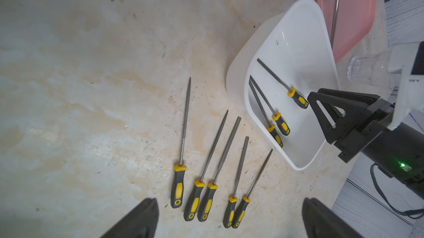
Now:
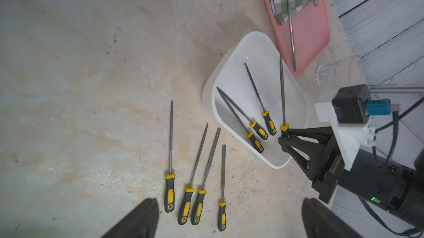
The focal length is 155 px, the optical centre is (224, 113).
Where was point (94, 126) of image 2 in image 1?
[90, 100]
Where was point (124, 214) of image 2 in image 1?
[124, 207]
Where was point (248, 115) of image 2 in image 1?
[272, 106]
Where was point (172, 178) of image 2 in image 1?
[183, 171]
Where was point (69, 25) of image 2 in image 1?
out of view
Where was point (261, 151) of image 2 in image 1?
[281, 147]
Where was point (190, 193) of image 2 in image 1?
[200, 188]
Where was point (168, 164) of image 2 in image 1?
[179, 154]
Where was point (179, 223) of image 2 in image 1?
[186, 219]
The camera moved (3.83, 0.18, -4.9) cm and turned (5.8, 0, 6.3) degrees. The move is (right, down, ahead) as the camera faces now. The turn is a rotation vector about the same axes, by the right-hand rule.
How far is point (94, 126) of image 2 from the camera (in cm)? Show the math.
In image 1: (90, 100)
Lens distortion: small
Corrected for the turn = (90, 100) rotated by (-5.8, 0, -6.3) degrees = (90, 130)
Disparity in x = 90 - 94 = -4 px, too small to triangulate
Estimated depth ≈ 20.5 cm
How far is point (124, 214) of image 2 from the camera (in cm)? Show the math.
In image 1: (124, 207)
Lens distortion: small, but non-square pixels can throw off triangulation
Estimated depth ≈ 23.6 cm
